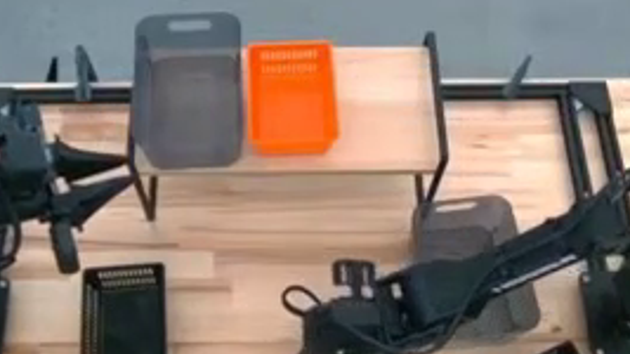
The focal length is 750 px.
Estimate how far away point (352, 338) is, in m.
0.793
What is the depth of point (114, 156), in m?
0.798
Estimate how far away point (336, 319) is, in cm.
78.0
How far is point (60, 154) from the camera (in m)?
0.779
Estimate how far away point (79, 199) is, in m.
0.748
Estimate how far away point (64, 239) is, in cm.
71.8
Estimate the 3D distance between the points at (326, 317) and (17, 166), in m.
0.346
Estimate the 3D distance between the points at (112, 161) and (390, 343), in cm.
35.2
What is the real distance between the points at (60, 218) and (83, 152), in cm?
9.2
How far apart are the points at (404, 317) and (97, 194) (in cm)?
35.5
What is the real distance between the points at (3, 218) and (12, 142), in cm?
8.8
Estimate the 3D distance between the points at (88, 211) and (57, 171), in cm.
5.5
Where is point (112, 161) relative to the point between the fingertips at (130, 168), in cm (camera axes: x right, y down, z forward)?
-2.0, -0.7, -0.2
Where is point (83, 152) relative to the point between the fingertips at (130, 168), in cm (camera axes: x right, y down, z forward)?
-4.7, -1.7, -1.4
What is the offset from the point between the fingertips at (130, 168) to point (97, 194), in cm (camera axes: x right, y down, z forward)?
-2.7, 2.8, -3.4
